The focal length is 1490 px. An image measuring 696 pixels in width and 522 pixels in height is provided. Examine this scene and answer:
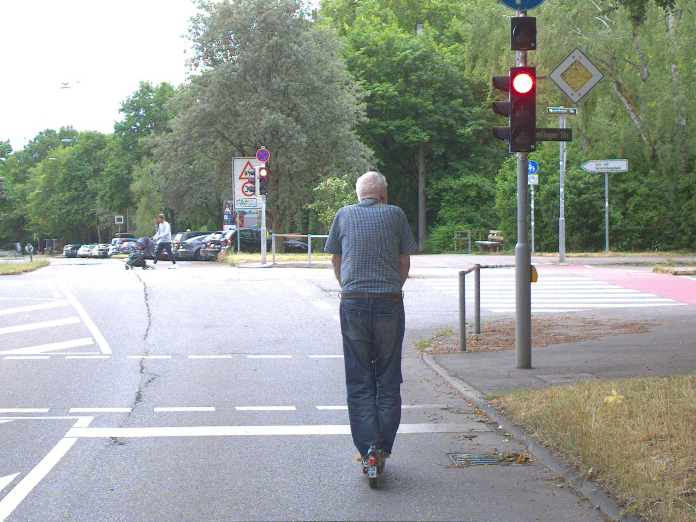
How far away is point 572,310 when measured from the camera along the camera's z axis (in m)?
25.9

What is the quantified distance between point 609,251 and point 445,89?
18577 mm

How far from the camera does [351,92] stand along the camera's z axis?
55501 millimetres

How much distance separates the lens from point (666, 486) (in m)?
7.95

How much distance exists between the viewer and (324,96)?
59299 mm

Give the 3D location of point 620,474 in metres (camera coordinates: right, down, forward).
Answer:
(1.54, 1.20, 8.42)

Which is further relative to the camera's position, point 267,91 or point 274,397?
point 267,91

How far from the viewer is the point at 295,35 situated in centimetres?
5439

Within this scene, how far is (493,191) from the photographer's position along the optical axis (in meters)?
63.5

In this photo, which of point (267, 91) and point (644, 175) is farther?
point (267, 91)

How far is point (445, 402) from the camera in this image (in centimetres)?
1344

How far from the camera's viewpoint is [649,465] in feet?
28.3

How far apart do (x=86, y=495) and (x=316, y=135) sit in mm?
45524

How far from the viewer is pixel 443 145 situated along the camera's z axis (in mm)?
75546

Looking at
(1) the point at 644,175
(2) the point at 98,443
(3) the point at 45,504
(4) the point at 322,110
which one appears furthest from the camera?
(4) the point at 322,110

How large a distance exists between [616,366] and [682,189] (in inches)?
1264

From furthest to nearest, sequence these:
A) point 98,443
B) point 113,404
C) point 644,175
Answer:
1. point 644,175
2. point 113,404
3. point 98,443

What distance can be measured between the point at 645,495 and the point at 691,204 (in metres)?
40.0

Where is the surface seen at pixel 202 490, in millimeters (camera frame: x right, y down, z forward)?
(-881, 1378, 9033)

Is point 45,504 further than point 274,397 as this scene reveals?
No

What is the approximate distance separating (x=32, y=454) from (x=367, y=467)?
2.59 metres

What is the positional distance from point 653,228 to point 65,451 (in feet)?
125

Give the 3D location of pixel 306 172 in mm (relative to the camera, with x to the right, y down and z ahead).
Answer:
(-1587, -3348, 57118)
